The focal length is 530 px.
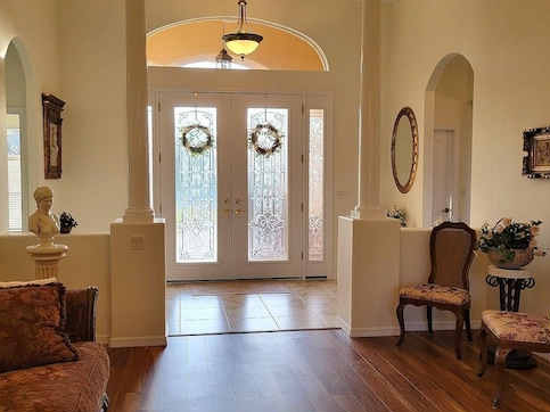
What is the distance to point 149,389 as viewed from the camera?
343cm

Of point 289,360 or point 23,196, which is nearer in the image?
point 289,360

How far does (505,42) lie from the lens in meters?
4.57

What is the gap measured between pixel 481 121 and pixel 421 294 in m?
1.83

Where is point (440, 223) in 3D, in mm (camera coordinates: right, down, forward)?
(1439, 154, 4657)

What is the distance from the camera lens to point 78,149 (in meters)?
6.35

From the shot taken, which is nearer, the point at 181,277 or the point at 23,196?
the point at 23,196

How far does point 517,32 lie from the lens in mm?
4402

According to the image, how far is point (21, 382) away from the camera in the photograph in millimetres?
2310

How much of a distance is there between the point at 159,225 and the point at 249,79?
304 cm

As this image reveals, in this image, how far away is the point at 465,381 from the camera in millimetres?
3637

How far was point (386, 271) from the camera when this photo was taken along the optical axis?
15.2 feet

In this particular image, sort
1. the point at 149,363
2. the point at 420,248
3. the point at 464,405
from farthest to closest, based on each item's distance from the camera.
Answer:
the point at 420,248 → the point at 149,363 → the point at 464,405

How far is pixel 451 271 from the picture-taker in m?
4.51

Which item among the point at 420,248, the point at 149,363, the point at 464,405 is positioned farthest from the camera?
the point at 420,248

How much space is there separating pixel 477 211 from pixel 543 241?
1007 millimetres

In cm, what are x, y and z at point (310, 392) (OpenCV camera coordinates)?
(23, 119, 342)

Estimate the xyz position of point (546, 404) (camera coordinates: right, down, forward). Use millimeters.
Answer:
(1656, 1214, 3290)

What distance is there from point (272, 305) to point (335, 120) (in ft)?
8.77

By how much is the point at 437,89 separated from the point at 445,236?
132 inches

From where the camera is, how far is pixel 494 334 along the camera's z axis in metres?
3.35

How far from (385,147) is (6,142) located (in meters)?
4.64

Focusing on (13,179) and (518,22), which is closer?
(518,22)
